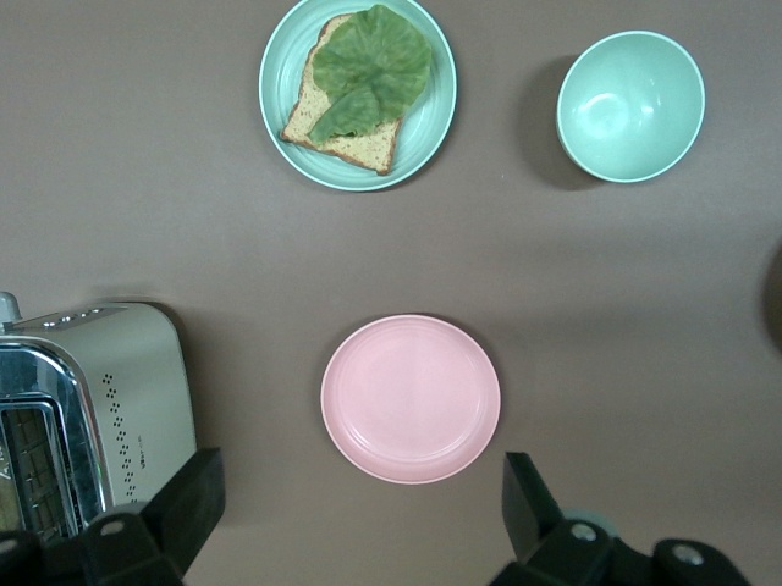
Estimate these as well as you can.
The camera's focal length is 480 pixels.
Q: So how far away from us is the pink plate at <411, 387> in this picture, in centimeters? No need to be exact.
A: around 54 cm
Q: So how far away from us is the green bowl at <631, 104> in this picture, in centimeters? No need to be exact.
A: around 48 cm
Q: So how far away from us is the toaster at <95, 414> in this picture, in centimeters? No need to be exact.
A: around 39 cm
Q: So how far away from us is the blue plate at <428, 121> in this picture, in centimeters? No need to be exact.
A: around 49 cm
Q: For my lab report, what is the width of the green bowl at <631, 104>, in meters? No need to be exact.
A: around 0.13 m
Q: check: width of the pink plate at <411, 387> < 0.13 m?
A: no
